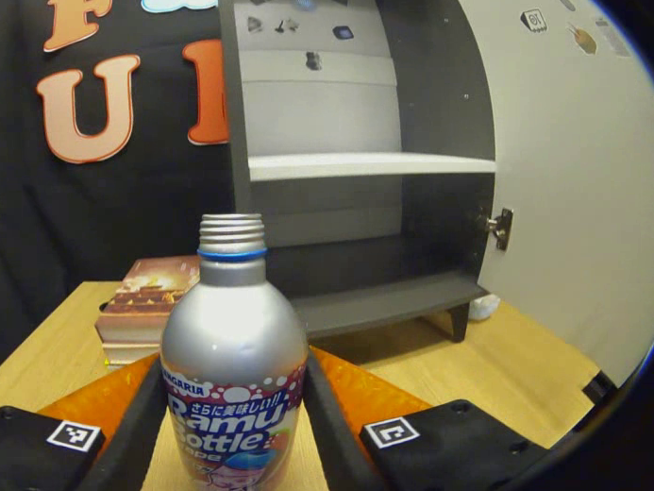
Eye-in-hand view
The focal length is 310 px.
Question: I want to know how far point <319, 31> is from the camera. Report lengths in centimetres. A rough figure will do.
Answer: 50 centimetres

Question: Point <453, 225> is how far from point <323, 377> in centimetres? A rough figure will do.
Answer: 45 centimetres

Question: So how far away from us is point <91, 229> in this picture in centimetres? A rough figure will do.
Answer: 65 centimetres

Question: Between point <91, 229> and point <319, 31>, how far is it in centimetres? A rough figure will do.
Answer: 84 centimetres

